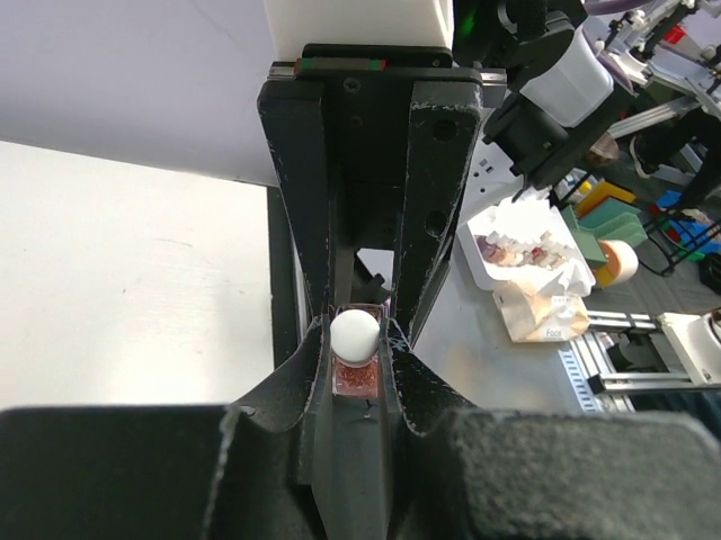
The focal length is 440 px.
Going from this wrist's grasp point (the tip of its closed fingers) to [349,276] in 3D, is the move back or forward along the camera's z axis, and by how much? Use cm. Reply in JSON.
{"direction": "forward", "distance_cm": 5.2}

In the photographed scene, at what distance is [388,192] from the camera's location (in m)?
0.18

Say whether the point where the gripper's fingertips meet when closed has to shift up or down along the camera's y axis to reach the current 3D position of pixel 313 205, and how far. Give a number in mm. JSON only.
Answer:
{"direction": "up", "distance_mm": 44}

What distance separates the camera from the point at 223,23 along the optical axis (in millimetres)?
557

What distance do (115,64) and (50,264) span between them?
0.28 metres

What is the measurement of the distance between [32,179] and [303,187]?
1.901 feet

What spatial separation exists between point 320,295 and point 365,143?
0.06 metres

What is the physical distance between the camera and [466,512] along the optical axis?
1.40 inches

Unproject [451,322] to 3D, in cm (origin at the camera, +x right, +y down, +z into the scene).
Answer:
(14.2, 7.4, 71.9)

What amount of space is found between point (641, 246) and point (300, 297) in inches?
121.08

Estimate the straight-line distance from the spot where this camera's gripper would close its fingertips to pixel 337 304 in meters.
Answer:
0.03

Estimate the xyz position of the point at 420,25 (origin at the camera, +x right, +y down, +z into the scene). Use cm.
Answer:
(1.8, -8.0, 13.9)

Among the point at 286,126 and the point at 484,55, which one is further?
the point at 484,55

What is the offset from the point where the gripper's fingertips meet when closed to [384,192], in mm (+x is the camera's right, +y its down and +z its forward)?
(10, -52, 33)

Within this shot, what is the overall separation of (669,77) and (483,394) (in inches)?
100.07

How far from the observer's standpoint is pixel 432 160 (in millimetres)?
146

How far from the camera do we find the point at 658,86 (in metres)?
2.60

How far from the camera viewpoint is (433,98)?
136mm

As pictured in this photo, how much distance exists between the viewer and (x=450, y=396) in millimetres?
83

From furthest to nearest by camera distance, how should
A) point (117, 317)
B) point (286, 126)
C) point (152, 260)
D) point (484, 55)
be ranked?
1. point (152, 260)
2. point (117, 317)
3. point (484, 55)
4. point (286, 126)

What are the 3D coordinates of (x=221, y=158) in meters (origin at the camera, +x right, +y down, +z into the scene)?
(-0.236, -0.197, 0.731)

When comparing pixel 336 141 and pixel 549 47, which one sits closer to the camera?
pixel 336 141

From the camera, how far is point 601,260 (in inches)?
88.88

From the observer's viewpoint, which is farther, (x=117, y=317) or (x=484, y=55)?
(x=117, y=317)

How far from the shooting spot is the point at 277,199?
723 millimetres

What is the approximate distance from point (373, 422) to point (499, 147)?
36.0 centimetres

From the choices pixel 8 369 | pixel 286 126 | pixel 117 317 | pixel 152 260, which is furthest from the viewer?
pixel 152 260
